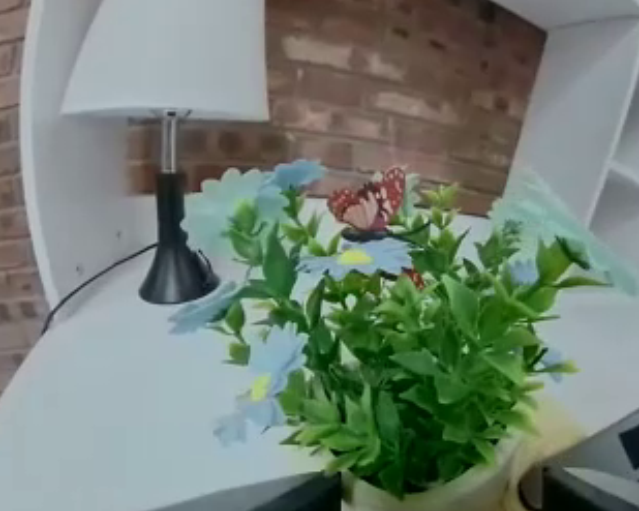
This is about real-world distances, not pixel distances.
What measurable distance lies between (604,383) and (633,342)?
0.185 metres

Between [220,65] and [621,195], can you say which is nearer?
[220,65]

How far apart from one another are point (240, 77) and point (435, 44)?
457 mm

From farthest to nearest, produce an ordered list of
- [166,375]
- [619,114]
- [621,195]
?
1. [621,195]
2. [619,114]
3. [166,375]

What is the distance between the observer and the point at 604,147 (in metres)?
0.348

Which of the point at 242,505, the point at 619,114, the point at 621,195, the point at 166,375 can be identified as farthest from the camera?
the point at 621,195

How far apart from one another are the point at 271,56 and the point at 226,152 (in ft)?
0.589

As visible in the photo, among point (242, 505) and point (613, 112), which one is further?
point (613, 112)

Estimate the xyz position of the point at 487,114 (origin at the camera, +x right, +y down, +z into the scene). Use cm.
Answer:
(33.9, -32.9, 61.2)

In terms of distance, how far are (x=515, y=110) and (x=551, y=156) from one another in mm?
214

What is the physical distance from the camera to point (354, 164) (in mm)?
629

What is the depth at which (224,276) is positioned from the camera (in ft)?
1.469

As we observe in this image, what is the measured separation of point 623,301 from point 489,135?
493mm

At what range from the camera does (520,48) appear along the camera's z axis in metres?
0.558

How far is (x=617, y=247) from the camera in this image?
0.507 metres

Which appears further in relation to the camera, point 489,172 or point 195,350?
point 489,172

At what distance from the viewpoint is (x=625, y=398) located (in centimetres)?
20.1

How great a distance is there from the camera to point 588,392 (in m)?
0.217

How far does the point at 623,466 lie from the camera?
0.230 ft

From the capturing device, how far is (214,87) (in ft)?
0.904

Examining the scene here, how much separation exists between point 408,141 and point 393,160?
48mm

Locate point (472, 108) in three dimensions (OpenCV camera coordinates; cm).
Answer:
(30.0, -33.2, 60.6)

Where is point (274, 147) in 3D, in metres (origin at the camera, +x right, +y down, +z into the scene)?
(-0.087, -0.195, 0.603)
